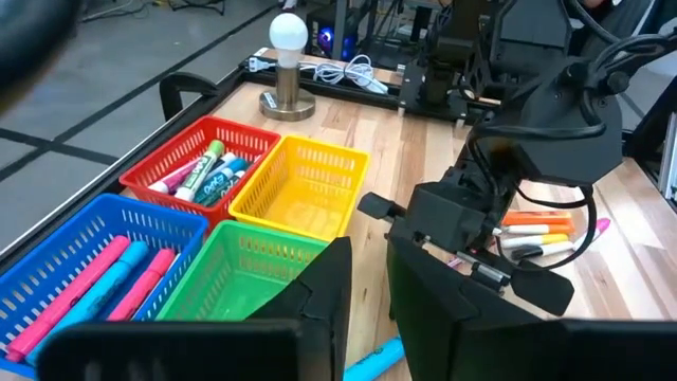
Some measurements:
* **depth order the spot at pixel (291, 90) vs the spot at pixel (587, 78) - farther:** The spot at pixel (291, 90)
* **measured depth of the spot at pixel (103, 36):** 3.042 metres
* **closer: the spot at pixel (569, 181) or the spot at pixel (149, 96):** The spot at pixel (569, 181)
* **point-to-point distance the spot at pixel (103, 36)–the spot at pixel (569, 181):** 3.898 metres
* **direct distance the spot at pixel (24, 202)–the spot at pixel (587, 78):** 2.026 metres
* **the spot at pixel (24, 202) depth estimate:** 1.503 metres
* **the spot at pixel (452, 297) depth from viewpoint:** 0.066 metres
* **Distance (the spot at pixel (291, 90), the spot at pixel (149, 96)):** 2.184 metres
